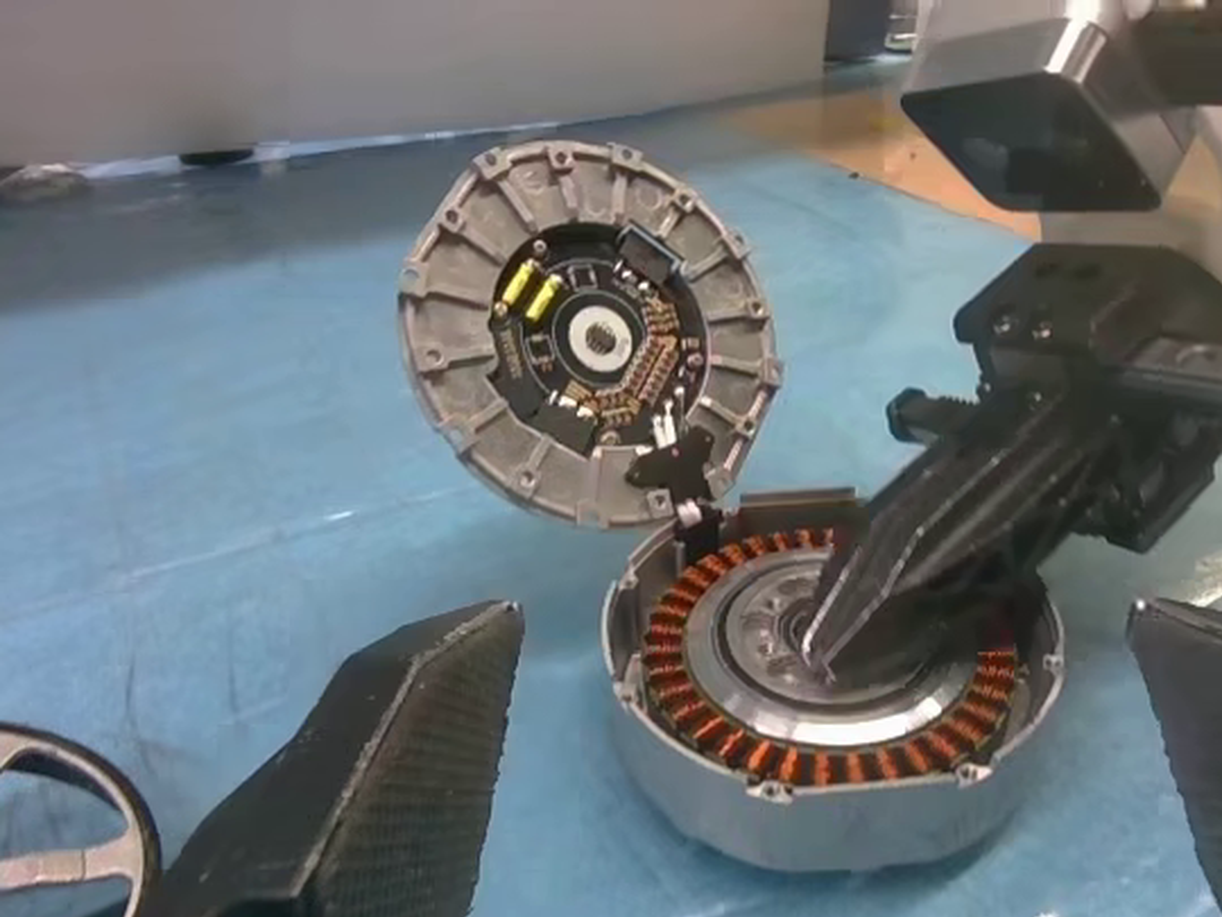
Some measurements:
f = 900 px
Find the distance between the lid near x=584, y=311 and the camera. Measure in millimeters. Digits only.
206
is the lid near x=584, y=311 over 200 millimetres wide
(yes/no)
no
